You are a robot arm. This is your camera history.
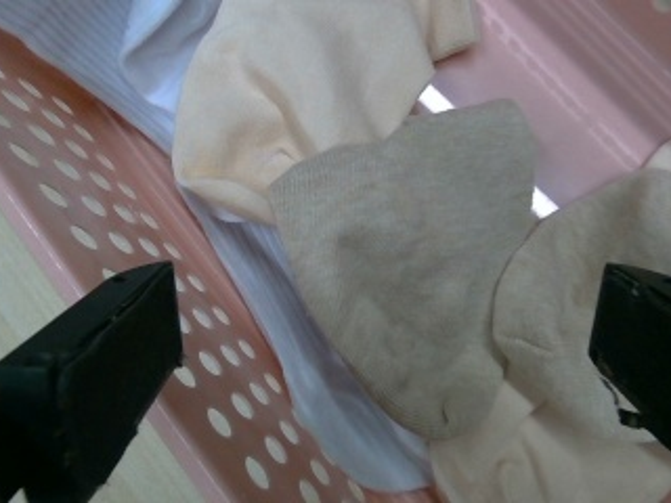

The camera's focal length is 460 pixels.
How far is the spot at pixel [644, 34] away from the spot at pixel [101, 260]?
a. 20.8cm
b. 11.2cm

a

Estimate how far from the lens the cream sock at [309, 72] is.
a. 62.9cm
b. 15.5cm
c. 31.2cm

b

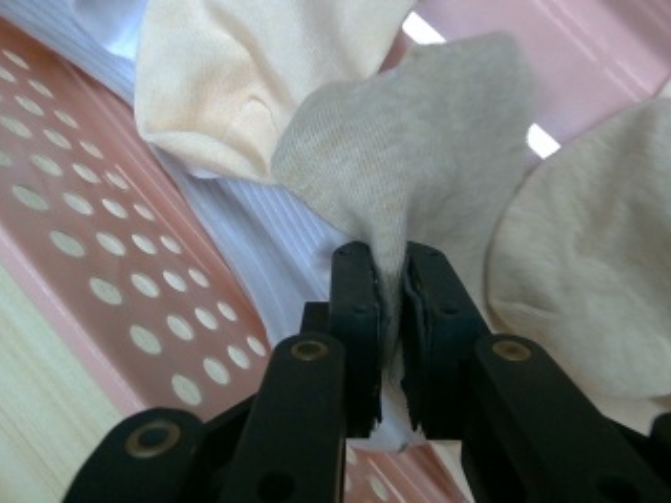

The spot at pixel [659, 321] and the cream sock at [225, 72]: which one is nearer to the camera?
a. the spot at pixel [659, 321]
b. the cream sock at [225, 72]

a

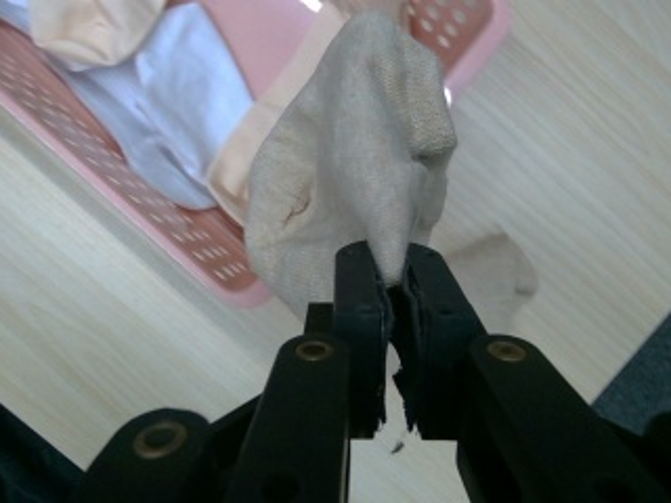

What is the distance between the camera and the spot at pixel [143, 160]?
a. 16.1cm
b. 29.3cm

b

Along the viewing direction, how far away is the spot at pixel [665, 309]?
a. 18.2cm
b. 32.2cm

b

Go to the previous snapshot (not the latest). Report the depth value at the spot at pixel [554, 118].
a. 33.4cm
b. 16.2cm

b

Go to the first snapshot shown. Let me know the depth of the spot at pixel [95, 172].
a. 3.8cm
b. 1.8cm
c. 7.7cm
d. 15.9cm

d

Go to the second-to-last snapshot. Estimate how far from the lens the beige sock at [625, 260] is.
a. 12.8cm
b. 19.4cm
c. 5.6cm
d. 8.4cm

a

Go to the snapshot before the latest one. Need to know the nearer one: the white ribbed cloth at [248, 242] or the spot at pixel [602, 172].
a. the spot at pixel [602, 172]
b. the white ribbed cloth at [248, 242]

a

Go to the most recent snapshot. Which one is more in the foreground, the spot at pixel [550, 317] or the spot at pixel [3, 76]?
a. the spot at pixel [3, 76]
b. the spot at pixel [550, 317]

a

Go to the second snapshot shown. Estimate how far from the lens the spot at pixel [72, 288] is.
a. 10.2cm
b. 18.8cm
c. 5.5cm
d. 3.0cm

a

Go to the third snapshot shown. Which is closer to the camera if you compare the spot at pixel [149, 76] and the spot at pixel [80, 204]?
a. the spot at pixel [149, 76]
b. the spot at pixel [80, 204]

a

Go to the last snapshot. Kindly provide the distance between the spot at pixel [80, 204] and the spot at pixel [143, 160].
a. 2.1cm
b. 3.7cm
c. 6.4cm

c

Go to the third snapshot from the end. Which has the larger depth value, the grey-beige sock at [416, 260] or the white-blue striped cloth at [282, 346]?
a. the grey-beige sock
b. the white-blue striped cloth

b

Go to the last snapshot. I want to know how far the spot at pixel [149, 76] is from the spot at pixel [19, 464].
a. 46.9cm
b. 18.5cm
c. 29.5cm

c

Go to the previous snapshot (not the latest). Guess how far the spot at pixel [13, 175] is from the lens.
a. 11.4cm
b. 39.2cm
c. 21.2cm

a

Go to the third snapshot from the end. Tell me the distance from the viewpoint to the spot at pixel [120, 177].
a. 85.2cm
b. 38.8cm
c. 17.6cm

c

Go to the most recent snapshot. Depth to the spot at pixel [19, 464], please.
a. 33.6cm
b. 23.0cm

a

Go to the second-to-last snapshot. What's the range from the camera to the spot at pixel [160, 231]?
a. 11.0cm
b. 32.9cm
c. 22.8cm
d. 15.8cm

d

